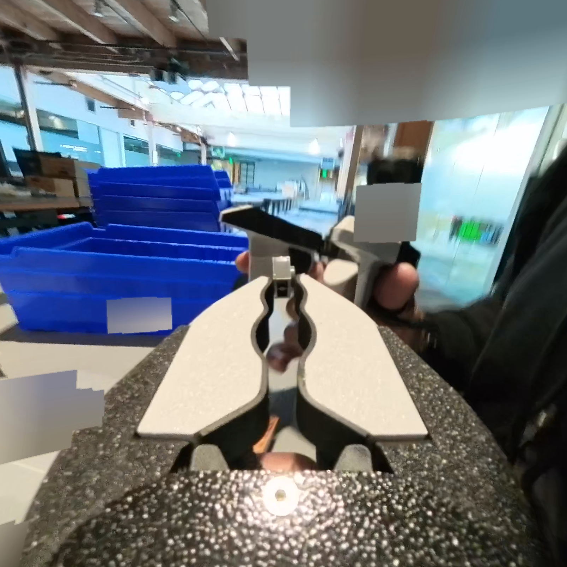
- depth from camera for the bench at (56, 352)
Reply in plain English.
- The bench at (56, 352) sits about 29.8 centimeters away.
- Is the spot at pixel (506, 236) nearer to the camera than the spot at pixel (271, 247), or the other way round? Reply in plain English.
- The spot at pixel (271, 247) is closer.
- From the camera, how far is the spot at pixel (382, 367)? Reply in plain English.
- I'd estimate 7.8 centimeters.
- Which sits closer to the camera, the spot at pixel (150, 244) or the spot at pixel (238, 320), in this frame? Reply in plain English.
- The spot at pixel (238, 320) is nearer.
